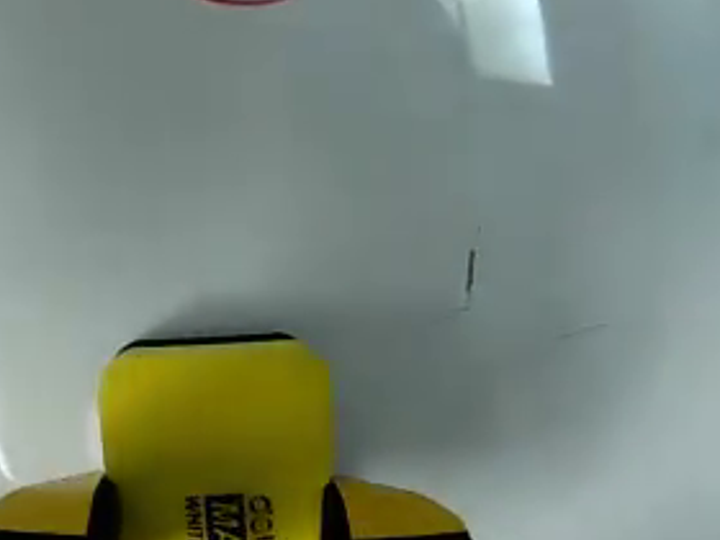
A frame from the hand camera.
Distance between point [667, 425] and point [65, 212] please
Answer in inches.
8.9 inches
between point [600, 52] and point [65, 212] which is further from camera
point [600, 52]
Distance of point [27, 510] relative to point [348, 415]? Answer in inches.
3.5 inches
